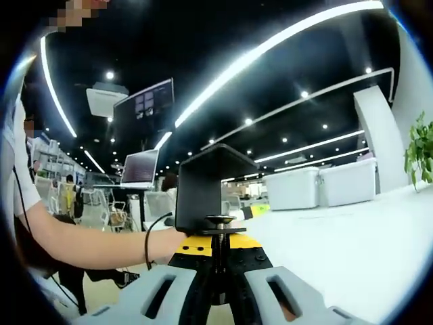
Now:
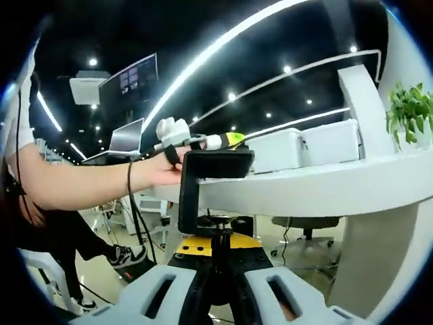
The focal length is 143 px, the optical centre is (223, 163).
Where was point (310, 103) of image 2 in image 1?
[326, 127]
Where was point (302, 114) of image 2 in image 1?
[318, 138]
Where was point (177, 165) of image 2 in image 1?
hidden
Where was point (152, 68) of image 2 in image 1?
[168, 94]
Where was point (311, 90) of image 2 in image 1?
[327, 114]
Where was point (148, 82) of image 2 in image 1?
[164, 110]
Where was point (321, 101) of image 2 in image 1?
[336, 124]
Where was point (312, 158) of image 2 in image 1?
[329, 198]
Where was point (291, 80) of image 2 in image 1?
[308, 104]
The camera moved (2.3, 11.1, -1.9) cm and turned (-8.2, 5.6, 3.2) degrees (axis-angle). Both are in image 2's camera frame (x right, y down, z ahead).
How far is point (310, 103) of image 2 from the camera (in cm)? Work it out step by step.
Same point in image 1: (326, 127)
Lens distortion: too large to triangulate
Depth by eye ≈ 374.4 cm
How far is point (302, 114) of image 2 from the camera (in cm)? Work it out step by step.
Same point in image 1: (318, 138)
Lens distortion: too large to triangulate
Depth by eye ≈ 441.8 cm
